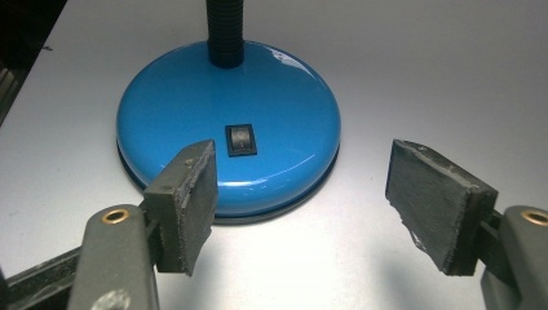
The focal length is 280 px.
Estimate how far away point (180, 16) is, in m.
0.267
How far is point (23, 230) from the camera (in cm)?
13.6
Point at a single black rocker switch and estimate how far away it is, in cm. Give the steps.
Location: (239, 140)
Edge pixels: (228, 141), (254, 139)
Span in the image = sqrt((254 - 228)**2 + (141 - 139)**2) = 26 px
True span ~ 1.4 cm
Depth = focal length * true span / span in the image = 280 * 1.4 / 26 = 15.1 cm
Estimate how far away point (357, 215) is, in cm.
16.0
